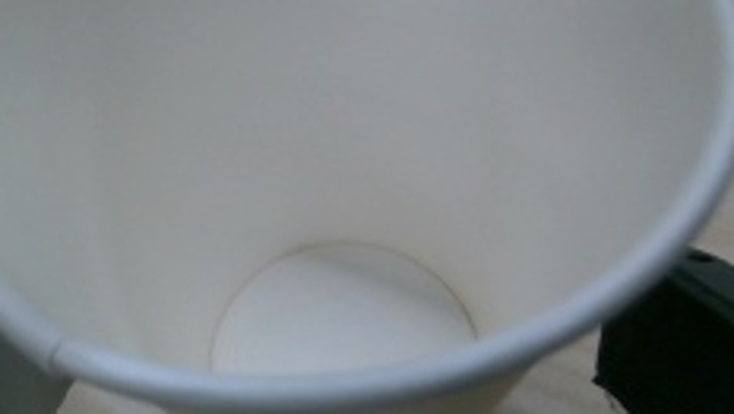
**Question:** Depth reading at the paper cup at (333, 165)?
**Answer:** Roughly 10.9 centimeters from the viewpoint.

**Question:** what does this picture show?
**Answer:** it's a blurry close-up looking down into an empty white paper cup.

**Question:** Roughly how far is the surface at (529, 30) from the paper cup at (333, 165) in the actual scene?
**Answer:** Estimated: 3.4 centimeters.

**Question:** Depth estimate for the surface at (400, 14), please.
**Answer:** About 10.3 centimeters from the camera.

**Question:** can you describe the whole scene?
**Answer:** the view is mostly filled by the inside of a white cup with a rolled rim, and its round bottom is visible and empty. a light, wood-looking surface shows below and to the right of the cup. there's also a dark, blocky object at the lower right edge, partly cut off.

